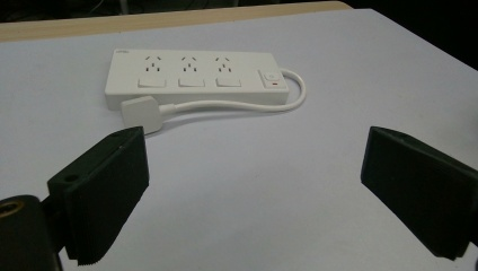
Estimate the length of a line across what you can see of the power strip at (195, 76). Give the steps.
Physical size: about 20.6 cm
Opposite edges: (107, 79), (280, 74)
Size in pixels = sqrt((280 - 107)^2 + (79 - 74)^2) = 173 px
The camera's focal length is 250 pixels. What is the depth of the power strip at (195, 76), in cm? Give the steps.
Distance = focal length * physical size / size in pixels = 250 * 20.6 / 173 = 29.8 cm
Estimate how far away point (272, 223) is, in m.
0.217
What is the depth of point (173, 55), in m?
0.315
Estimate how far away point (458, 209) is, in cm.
6.5
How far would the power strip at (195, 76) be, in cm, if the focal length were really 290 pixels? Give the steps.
Distance = focal length * physical size / size in pixels = 290 * 20.6 / 173 = 34.5 cm
